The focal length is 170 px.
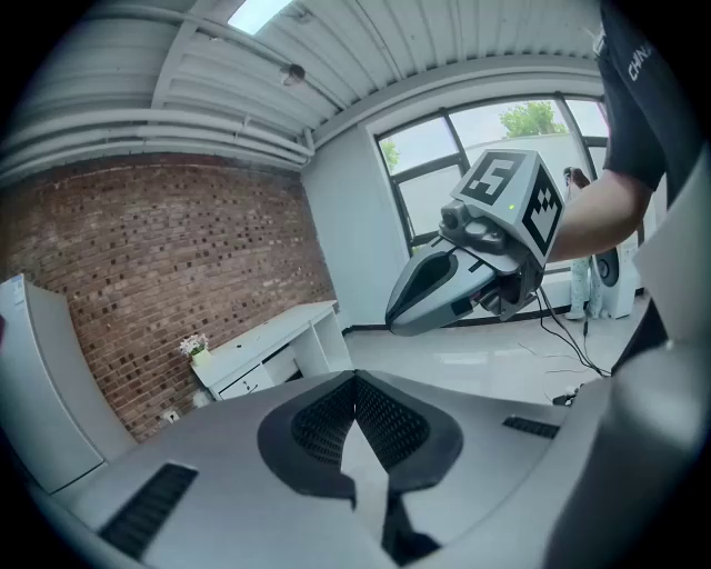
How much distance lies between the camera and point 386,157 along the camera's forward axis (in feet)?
6.376

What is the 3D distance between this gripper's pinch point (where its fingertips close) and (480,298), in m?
0.121

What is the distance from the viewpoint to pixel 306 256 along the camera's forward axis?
221.5cm

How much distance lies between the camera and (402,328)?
0.514 ft

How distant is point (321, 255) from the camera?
8.153ft

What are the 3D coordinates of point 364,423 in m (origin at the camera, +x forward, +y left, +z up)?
(0.089, -0.006, -0.088)

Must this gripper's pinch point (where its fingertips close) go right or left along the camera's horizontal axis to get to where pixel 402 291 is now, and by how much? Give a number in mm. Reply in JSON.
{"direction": "right", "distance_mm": 44}

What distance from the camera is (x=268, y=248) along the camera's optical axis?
174.0 cm

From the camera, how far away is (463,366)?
49.76 inches

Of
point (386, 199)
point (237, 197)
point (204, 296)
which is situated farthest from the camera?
point (386, 199)

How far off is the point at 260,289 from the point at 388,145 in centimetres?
244.4

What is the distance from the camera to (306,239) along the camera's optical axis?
2252 millimetres

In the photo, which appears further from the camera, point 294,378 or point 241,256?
point 294,378

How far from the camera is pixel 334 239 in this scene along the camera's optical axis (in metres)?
2.370

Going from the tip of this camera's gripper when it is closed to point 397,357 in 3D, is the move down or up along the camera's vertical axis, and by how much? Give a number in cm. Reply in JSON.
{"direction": "down", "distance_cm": 72.6}

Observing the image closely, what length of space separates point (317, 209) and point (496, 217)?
102.50 inches

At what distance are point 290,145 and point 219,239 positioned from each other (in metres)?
1.359

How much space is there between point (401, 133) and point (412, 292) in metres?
2.633

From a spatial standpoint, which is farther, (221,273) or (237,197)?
(237,197)

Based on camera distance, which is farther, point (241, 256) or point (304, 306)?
point (304, 306)

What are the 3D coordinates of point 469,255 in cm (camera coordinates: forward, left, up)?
(13.9, -10.7, 2.9)

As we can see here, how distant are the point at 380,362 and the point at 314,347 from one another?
2.406ft

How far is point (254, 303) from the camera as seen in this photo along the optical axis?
60.13 inches

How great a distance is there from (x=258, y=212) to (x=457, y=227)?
82.20 inches

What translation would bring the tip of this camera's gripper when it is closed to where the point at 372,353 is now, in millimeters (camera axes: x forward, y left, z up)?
(1788, -193, -757)

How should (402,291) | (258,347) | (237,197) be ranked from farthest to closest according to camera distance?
1. (237,197)
2. (258,347)
3. (402,291)

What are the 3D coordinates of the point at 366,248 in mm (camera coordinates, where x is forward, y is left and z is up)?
(2195, -138, 494)
